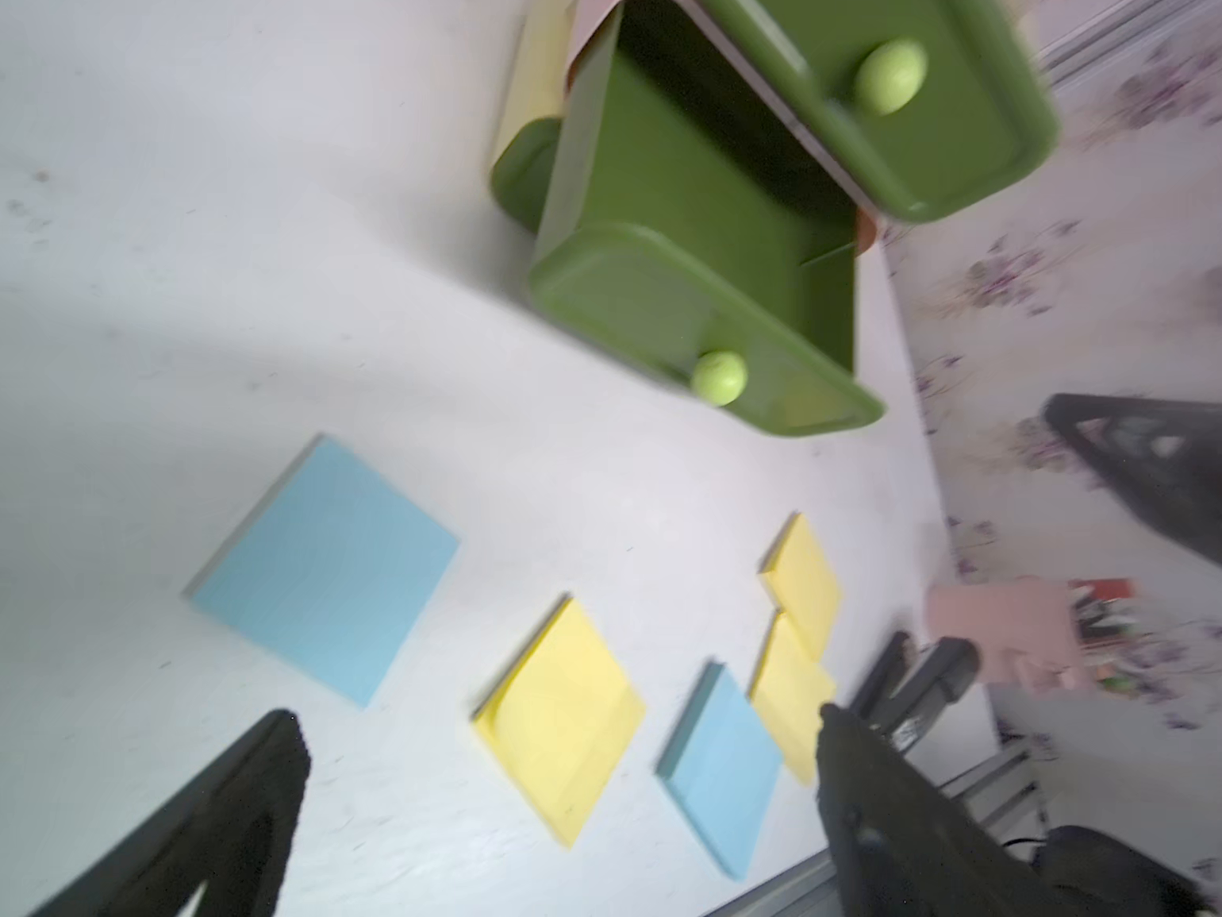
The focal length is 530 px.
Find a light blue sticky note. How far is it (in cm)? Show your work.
Position in the image: (325, 581)
Edge pixels: (257, 518), (416, 617)
Size in the image = sqrt((416 - 257)**2 + (617 - 518)**2) = 187 px
Actual size ~ 7.6 cm
Distance = focal length * actual size / size in the image = 530 * 7.6 / 187 = 21.5 cm
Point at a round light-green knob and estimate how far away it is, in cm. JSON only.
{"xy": [717, 383], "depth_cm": 23.7}
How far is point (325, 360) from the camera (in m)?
0.242
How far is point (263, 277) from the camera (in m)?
0.234
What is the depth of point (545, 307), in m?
0.226
